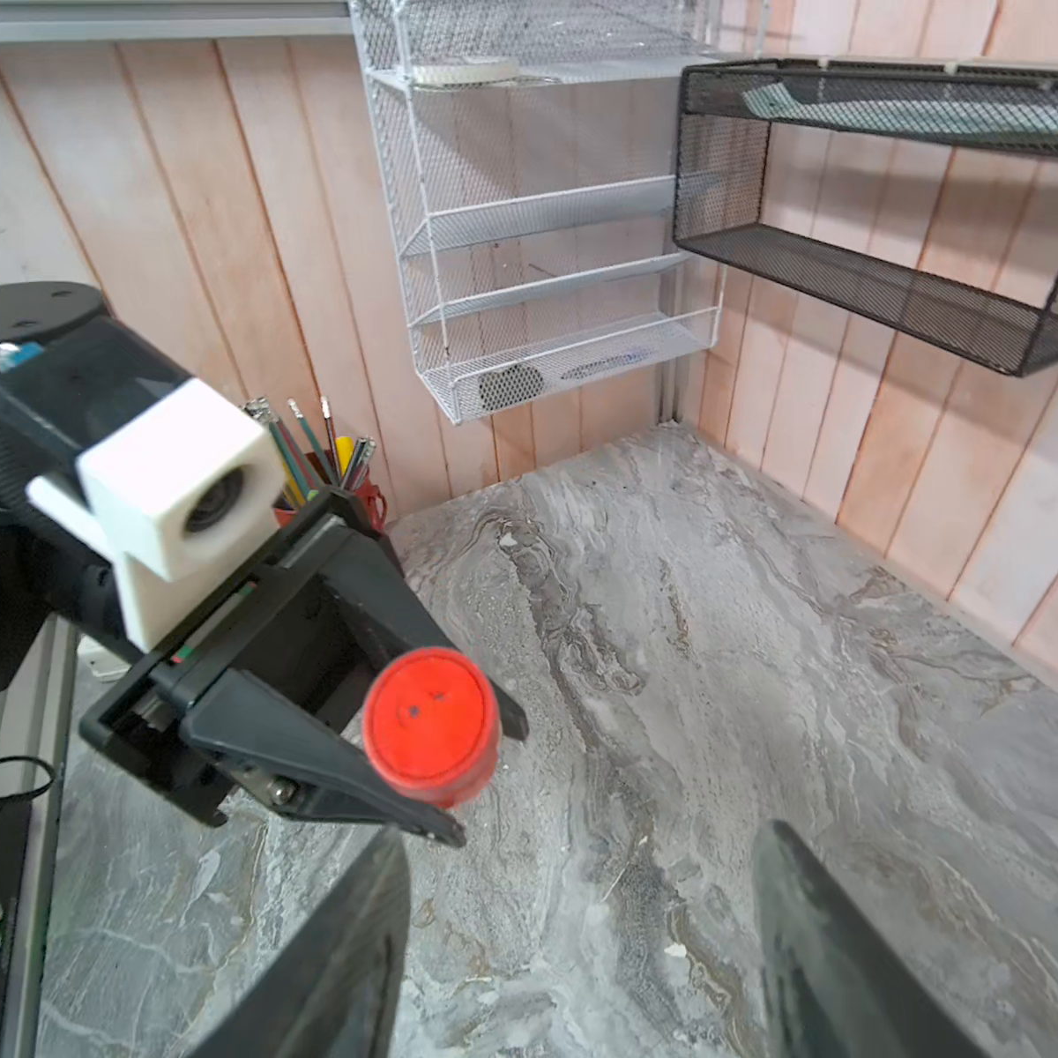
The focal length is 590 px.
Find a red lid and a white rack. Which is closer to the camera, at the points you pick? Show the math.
Red lid: at (430, 707), depth: about 14.8 cm
White rack: at (577, 71), depth: about 49.3 cm
Depths: 14.8 < 49.3
Answer: red lid
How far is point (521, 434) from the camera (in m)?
0.79
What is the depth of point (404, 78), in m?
0.41
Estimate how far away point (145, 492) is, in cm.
12.2
